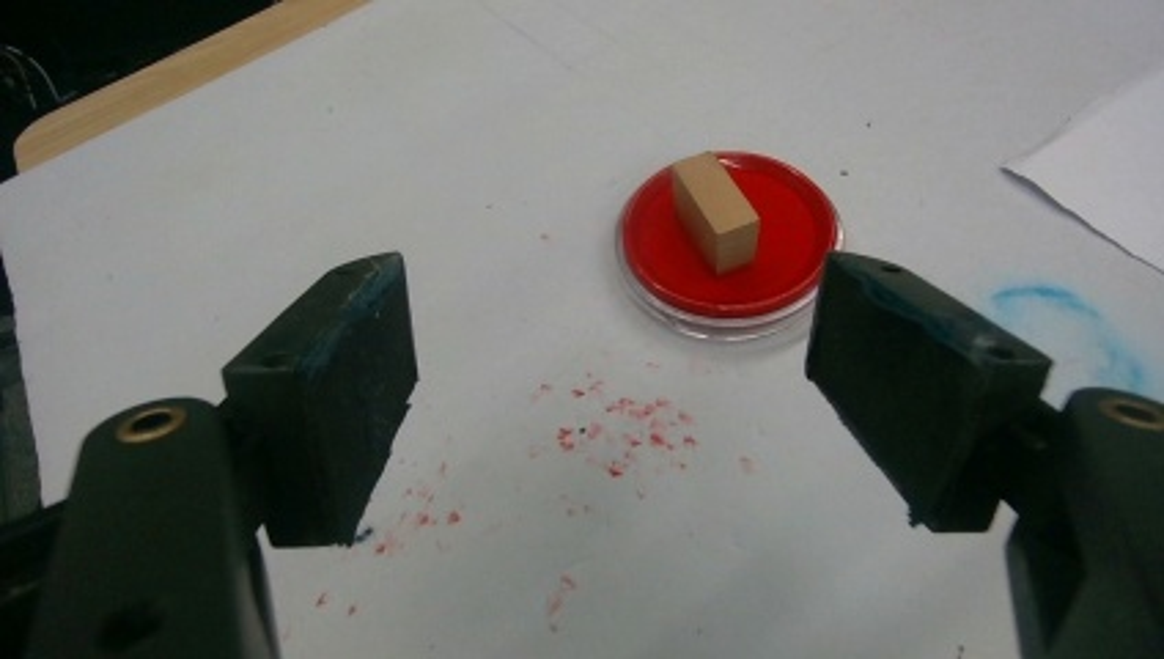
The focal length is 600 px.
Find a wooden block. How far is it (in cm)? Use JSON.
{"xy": [717, 212], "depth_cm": 18.9}
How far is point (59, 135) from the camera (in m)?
0.384
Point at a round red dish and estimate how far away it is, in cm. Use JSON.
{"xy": [764, 289], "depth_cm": 19.9}
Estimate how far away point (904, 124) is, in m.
0.248
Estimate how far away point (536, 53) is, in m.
0.314
